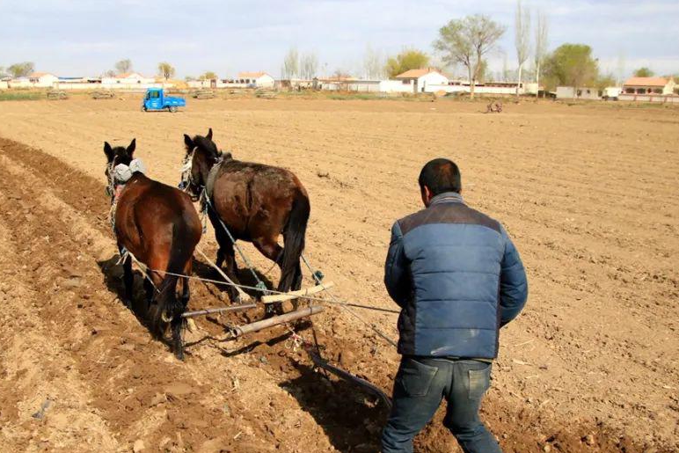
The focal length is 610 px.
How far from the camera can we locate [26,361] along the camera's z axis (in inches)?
224

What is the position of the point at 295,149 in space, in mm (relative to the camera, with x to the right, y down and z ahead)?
(-1572, -2672, 21531)

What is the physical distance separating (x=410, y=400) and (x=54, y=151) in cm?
1958

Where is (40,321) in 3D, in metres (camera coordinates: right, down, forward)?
(-3.37, 1.07, 6.69)

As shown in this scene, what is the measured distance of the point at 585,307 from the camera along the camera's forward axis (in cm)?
725

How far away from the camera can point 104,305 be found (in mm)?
7107

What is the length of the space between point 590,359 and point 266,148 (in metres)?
17.3

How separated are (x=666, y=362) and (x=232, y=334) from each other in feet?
13.4

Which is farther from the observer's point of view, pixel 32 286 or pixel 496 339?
pixel 32 286

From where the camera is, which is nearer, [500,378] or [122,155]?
[500,378]

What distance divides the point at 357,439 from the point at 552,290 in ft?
13.5

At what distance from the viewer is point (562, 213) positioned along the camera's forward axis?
11926mm

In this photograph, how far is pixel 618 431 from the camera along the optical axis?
472cm

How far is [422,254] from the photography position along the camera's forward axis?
334cm

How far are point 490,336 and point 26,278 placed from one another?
6.94 meters

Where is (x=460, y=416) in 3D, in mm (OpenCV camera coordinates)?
(679, 1070, 3420)

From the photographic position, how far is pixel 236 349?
20.3 ft

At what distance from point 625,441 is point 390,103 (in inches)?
2352

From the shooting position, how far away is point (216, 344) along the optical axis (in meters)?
6.29

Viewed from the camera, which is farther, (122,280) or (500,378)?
(122,280)

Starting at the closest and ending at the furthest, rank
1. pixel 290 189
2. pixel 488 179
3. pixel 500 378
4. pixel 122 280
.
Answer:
pixel 500 378, pixel 290 189, pixel 122 280, pixel 488 179

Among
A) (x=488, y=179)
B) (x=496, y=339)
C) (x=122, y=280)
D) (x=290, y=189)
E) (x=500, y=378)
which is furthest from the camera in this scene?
(x=488, y=179)

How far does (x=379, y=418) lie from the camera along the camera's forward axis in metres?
4.91
